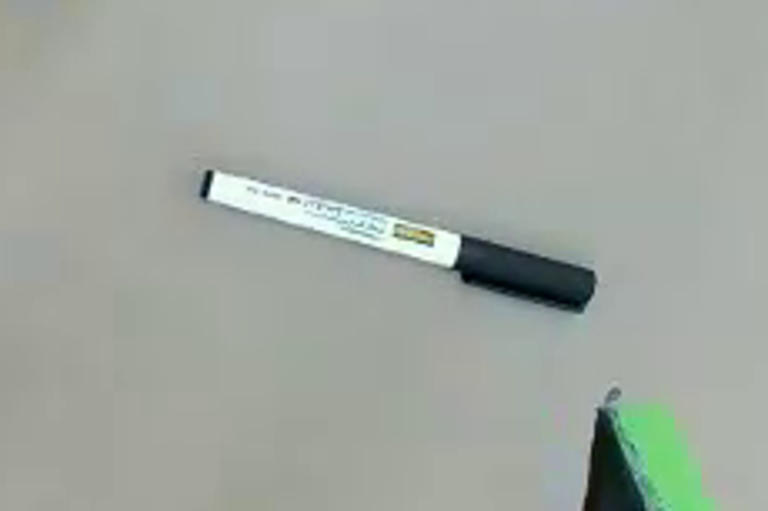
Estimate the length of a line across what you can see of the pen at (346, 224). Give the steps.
Actual size ~ 13.6 cm
Opposite edges: (205, 185), (591, 294)
Apparent size = sqrt((591 - 205)**2 + (294 - 185)**2) = 401 px
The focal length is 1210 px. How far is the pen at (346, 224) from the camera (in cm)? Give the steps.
Distance from the camera = focal length * actual size / apparent size = 1210 * 13.6 / 401 = 41.0 cm
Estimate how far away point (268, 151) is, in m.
0.401
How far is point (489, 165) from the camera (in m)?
0.403
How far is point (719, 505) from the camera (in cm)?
39.9
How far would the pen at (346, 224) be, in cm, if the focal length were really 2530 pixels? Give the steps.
Distance from the camera = focal length * actual size / apparent size = 2530 * 13.6 / 401 = 85.8 cm
